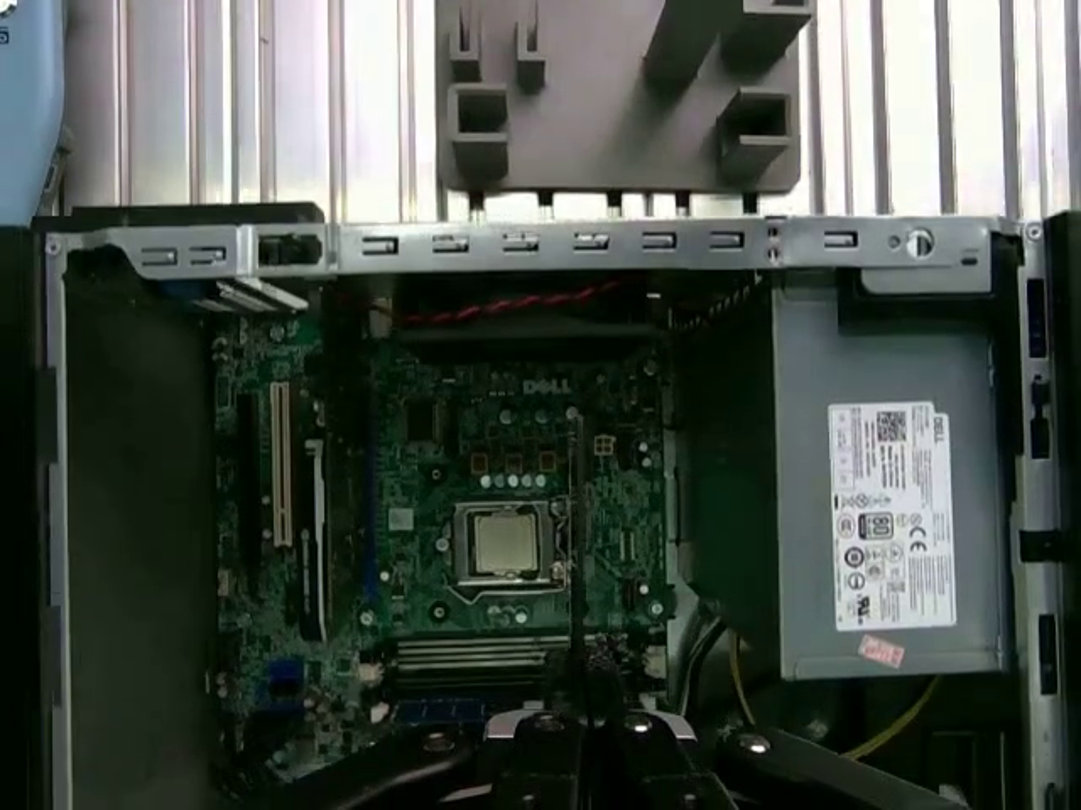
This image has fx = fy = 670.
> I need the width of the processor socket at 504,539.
approximately 0.054 m
